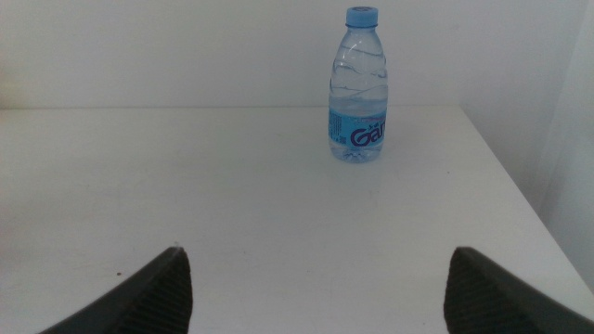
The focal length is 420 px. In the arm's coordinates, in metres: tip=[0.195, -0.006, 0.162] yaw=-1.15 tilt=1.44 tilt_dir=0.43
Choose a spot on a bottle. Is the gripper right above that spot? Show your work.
Bottle: pixel (357, 101)
Spot straight below the gripper: below the image
Error right in the image ~ 0.055 m
Error up in the image ~ 0.336 m
Image right, in the arm's axes = (cos(yaw), sin(yaw)) = (cos(-1.15), sin(-1.15)) = (0.408, -0.913)
Image up, in the arm's axes = (-sin(yaw), cos(yaw)) = (0.913, 0.408)
Move = error right * image right + error up * image up = 0.055 * (0.408, -0.913) + 0.336 * (0.913, 0.408) = (0.329, 0.087) m
Target = tip + move = (0.195, -0.006) + (0.329, 0.087) = (0.524, 0.081) m
Length of the move = sqrt(0.329**2 + 0.087**2) = 0.340 m
Lined up (within 0.02 m)? 0.340 >= 0.02, so no
